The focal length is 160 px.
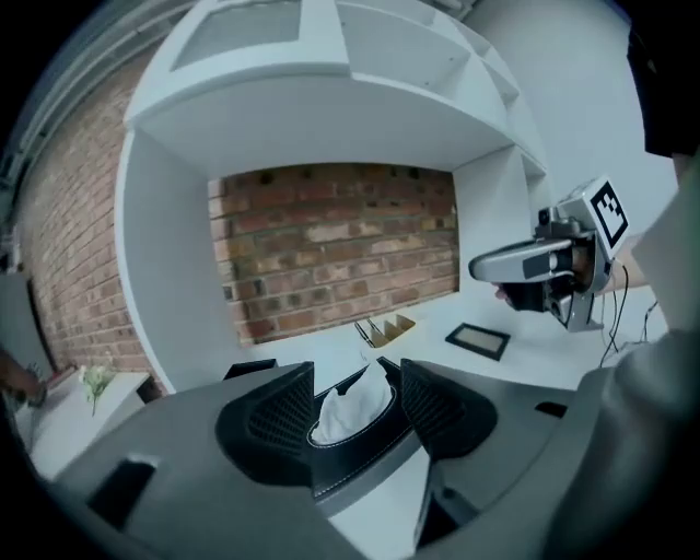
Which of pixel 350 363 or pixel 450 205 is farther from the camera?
pixel 450 205

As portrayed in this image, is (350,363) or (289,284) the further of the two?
(289,284)

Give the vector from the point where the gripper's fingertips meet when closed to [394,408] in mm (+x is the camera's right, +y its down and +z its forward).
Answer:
(42, 104, 60)

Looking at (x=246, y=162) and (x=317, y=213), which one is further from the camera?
(x=317, y=213)

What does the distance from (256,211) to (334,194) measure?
0.693ft

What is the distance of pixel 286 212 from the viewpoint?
0.40 meters

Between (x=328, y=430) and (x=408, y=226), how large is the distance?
52.7 cm

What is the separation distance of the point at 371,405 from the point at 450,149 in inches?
20.61

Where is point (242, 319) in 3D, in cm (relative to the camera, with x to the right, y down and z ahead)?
(-31.4, 11.2, 41.1)

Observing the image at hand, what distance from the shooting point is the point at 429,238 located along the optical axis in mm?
526

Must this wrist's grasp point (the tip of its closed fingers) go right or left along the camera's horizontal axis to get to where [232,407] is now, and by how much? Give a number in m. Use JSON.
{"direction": "left", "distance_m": 0.047}

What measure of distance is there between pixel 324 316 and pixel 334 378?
7.67 inches

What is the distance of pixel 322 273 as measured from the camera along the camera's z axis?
1.484 ft

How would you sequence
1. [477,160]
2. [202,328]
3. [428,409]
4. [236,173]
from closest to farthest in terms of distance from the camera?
[428,409]
[202,328]
[236,173]
[477,160]

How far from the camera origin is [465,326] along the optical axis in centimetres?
42.9

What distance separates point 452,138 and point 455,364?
494 mm

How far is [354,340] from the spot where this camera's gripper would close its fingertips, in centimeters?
29.0

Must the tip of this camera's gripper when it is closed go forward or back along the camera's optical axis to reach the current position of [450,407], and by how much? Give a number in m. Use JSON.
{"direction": "back", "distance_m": 0.062}

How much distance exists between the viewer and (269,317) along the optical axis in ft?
1.42

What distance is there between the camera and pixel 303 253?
428 millimetres

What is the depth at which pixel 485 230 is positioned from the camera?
0.37 m

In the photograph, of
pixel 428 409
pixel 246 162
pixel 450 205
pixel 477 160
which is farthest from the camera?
pixel 450 205

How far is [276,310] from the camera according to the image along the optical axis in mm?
435

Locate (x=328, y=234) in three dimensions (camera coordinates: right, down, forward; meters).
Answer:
(-0.066, -0.125, 0.437)

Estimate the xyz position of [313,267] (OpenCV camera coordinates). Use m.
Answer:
(-0.108, -0.036, 0.443)

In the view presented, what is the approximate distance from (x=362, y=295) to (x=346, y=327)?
12.1 cm

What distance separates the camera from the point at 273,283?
1.380 feet
